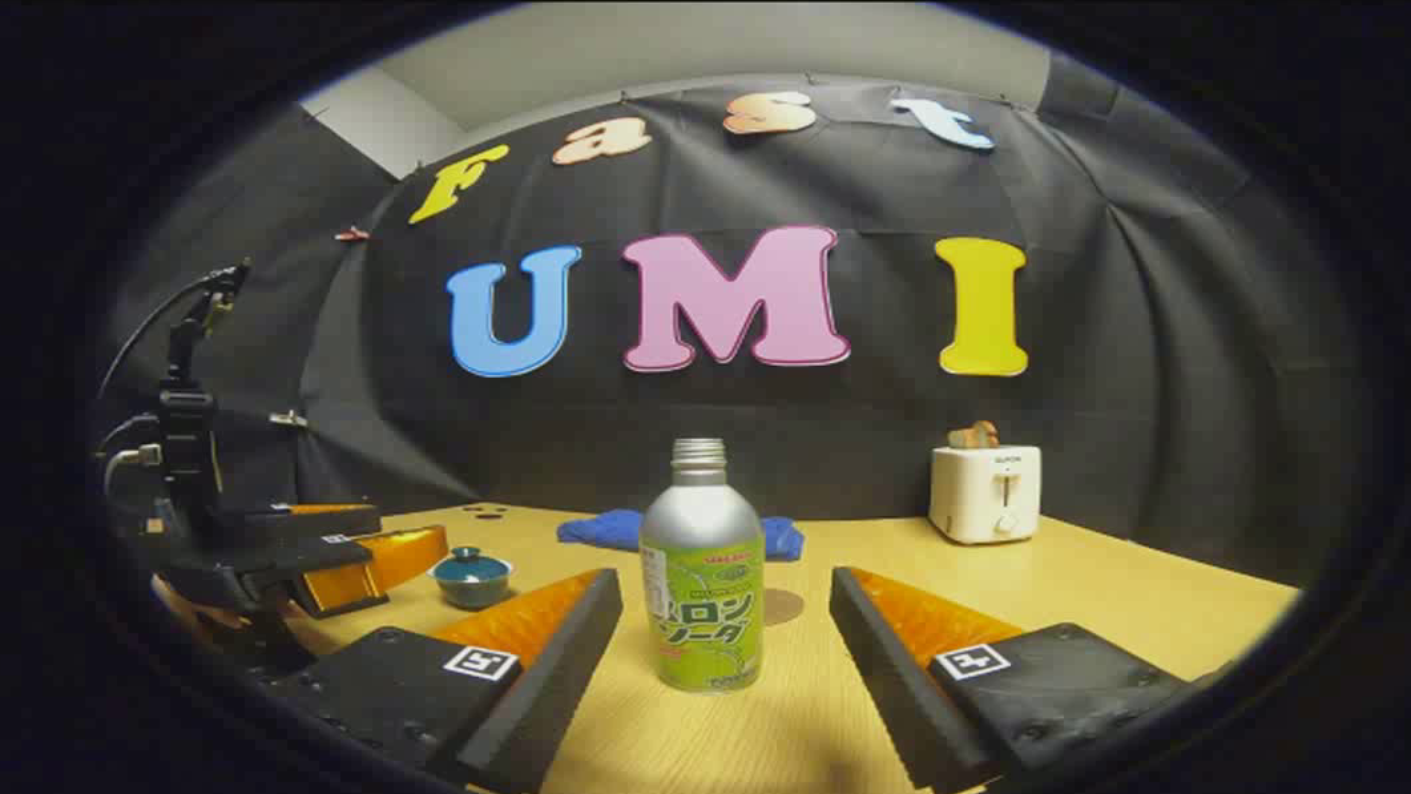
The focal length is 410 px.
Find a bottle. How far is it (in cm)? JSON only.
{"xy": [701, 565], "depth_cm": 18.2}
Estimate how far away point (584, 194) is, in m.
0.602
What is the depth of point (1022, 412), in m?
0.570
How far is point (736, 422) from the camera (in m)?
0.653
